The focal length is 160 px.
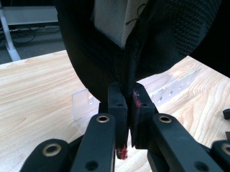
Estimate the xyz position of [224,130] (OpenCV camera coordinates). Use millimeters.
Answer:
(222, 90, 322)

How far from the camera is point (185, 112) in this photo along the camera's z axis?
1.112 ft

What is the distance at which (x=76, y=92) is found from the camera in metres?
0.232

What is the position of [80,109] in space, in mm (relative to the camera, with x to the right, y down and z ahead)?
(-59, 39, 261)

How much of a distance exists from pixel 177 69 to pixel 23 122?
1.357 feet

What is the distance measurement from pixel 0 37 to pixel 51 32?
0.534 m

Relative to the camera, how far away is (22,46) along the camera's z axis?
1.541 m

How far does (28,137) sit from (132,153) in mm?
164

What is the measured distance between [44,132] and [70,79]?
139 millimetres

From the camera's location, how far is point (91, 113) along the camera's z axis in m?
0.287

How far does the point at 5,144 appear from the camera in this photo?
0.222 meters

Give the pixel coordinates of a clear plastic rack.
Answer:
[82, 102]

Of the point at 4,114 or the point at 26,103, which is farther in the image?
the point at 26,103

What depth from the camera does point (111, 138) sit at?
0.195 ft

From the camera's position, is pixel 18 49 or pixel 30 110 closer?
pixel 30 110

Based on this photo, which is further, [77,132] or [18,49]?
[18,49]

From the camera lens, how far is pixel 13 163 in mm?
207

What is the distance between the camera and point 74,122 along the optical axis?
27.1 cm
